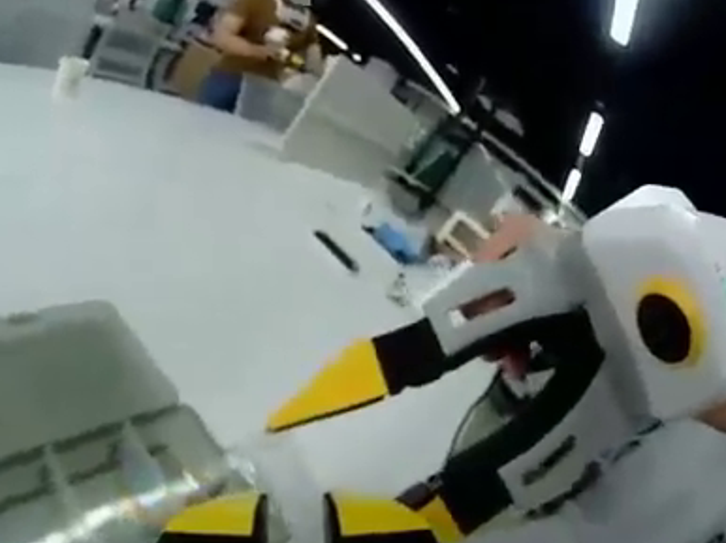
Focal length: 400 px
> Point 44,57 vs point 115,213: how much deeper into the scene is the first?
32.1 cm
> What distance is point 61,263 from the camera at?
30.2 cm
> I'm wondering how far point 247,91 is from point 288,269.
104.7 cm
